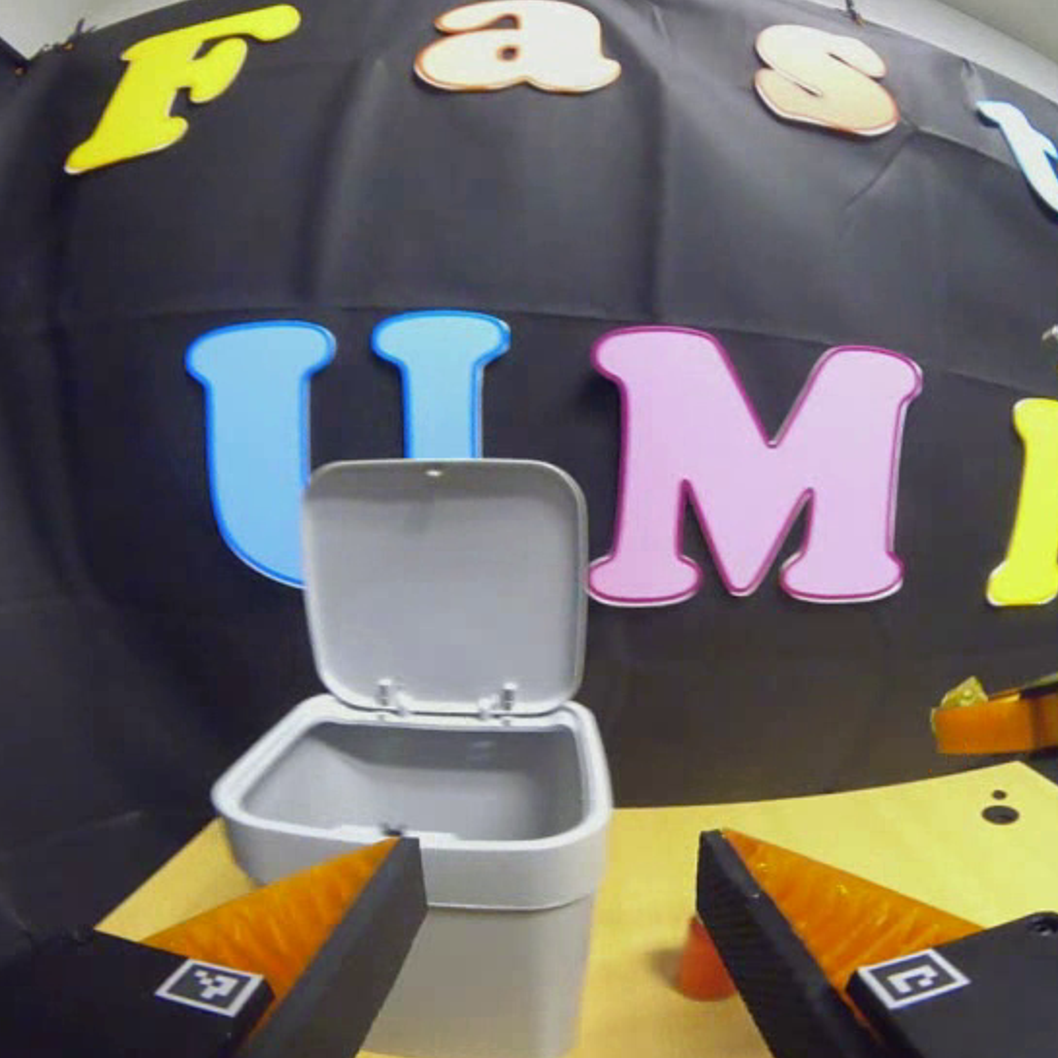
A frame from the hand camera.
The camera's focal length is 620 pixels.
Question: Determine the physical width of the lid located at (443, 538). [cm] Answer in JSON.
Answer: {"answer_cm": 20.3}

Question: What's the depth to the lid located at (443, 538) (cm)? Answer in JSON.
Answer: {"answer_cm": 42.2}

